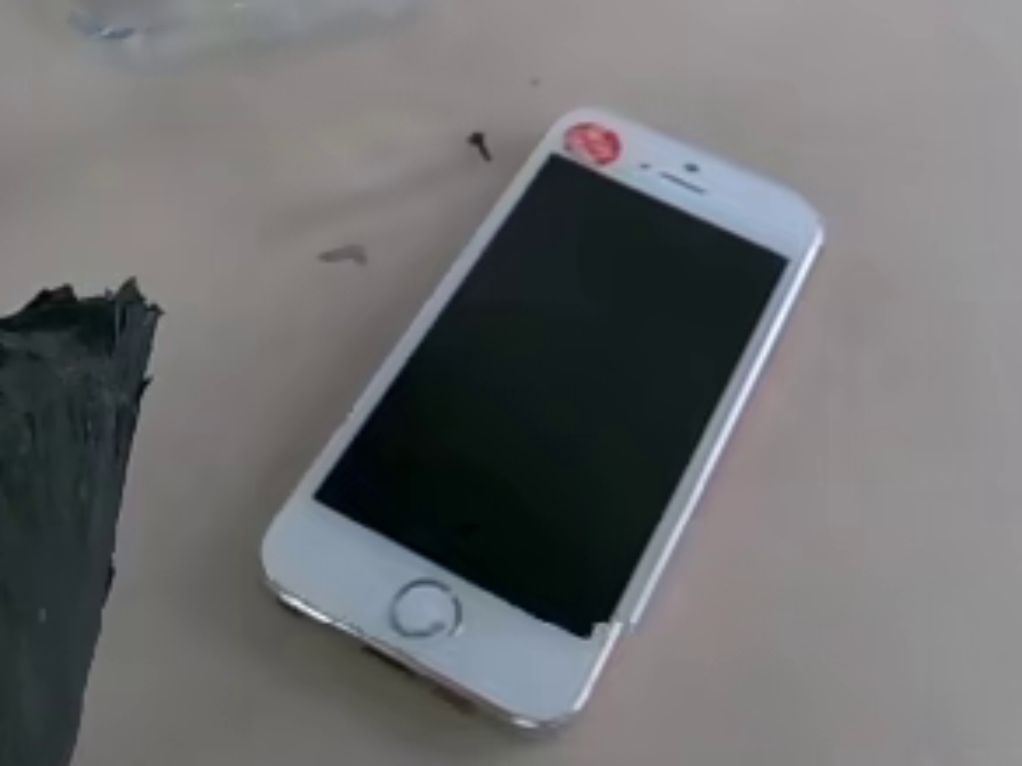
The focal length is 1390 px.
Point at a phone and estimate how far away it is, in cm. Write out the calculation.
Position in the image: (551, 414)
Edge pixels: (406, 330), (704, 484)
Span in the image = sqrt((704 - 406)^2 + (484 - 330)^2) = 335 px
Actual span: about 5.5 cm
Depth = focal length * actual span / span in the image = 1390 * 5.5 / 335 = 22.8 cm
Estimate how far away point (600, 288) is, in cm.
24.3
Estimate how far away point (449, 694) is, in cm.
20.0
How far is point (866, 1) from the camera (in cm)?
30.4
